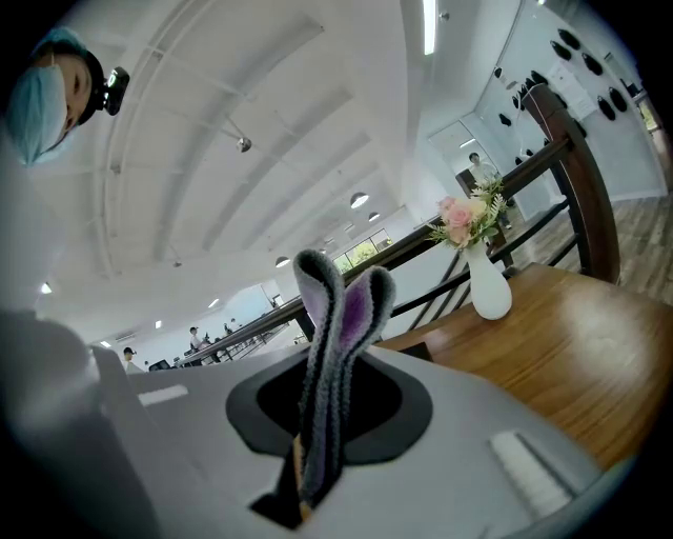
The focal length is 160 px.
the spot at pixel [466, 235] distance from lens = 301 mm
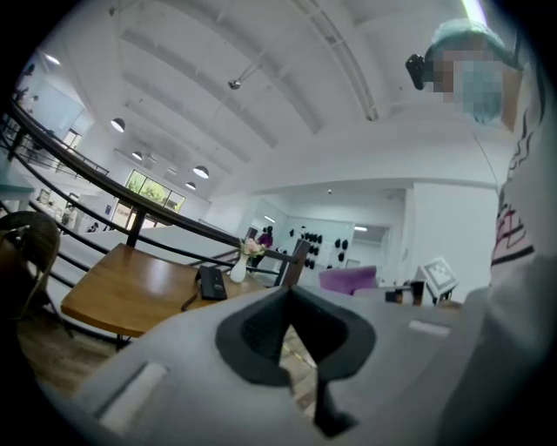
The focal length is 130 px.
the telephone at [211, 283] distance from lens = 675 mm
